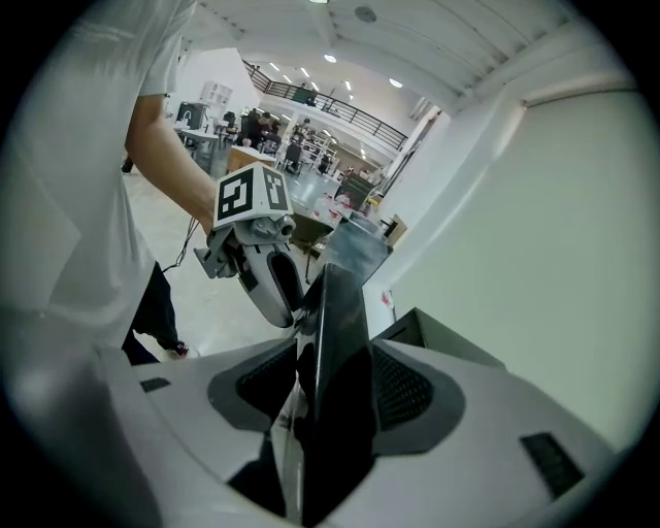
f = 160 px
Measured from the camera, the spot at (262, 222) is 0.18 m away.
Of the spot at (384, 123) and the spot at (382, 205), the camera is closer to the spot at (382, 205).
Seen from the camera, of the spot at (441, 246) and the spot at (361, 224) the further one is the spot at (361, 224).
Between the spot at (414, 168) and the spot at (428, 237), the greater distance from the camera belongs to the spot at (414, 168).
